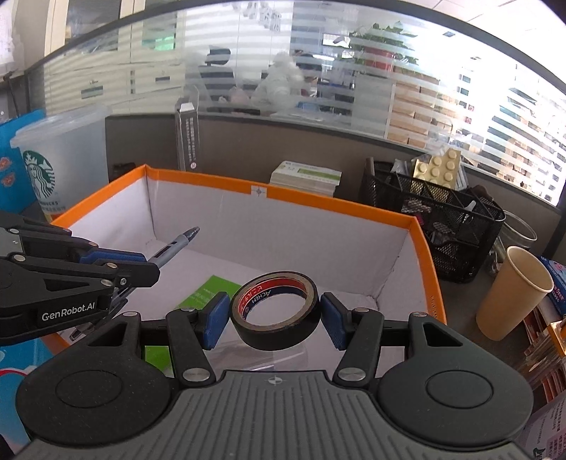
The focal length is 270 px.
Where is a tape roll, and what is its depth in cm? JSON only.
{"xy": [279, 336], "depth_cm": 11.8}
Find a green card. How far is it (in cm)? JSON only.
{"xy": [158, 356], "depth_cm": 18.7}
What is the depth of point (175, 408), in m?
0.04
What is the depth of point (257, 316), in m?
0.24
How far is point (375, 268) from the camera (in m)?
0.24
